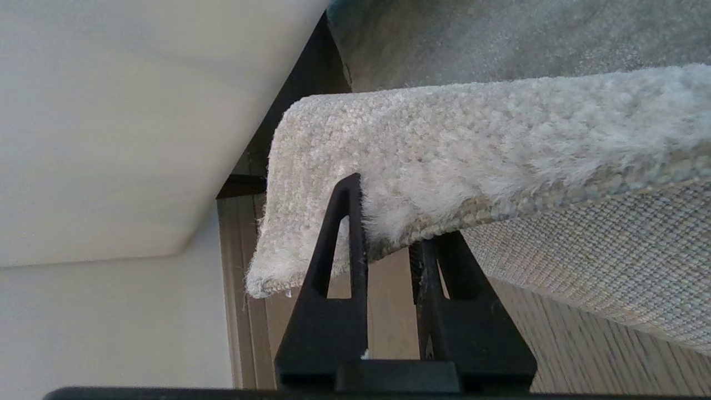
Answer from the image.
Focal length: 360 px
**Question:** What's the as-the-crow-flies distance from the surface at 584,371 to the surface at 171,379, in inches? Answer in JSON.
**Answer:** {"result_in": 26.0}

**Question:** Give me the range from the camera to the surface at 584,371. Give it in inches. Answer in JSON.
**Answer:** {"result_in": 11.2}

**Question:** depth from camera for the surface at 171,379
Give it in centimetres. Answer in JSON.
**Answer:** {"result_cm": 64.7}

